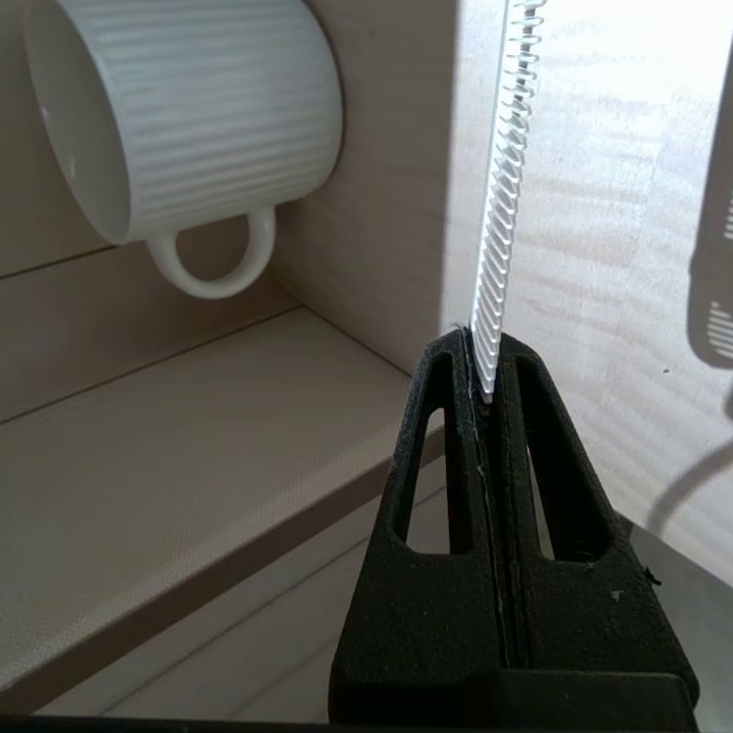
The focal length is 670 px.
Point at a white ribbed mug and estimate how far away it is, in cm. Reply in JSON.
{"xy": [186, 85], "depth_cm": 23.4}
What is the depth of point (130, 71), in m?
0.220
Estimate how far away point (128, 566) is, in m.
0.224
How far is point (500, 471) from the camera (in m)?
0.099
